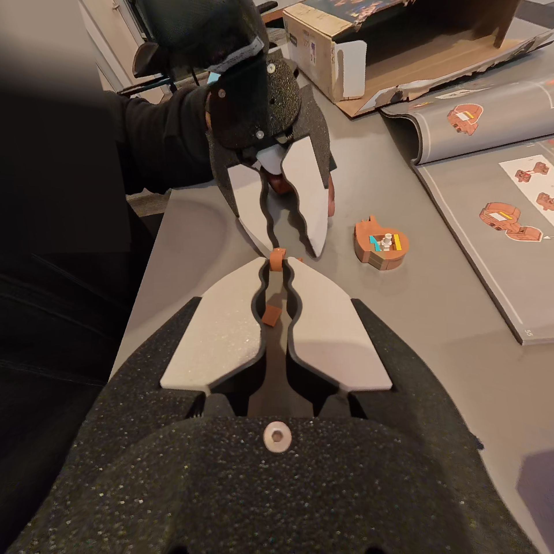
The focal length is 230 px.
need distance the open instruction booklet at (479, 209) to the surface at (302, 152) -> 6 inches
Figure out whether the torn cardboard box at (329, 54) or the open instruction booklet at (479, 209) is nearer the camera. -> The open instruction booklet
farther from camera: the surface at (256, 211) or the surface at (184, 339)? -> The surface at (256, 211)
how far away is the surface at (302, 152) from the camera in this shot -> 7 inches
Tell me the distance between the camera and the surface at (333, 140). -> 12 inches
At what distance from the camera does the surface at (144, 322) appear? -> 9 inches
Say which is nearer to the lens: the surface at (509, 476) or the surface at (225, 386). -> The surface at (225, 386)
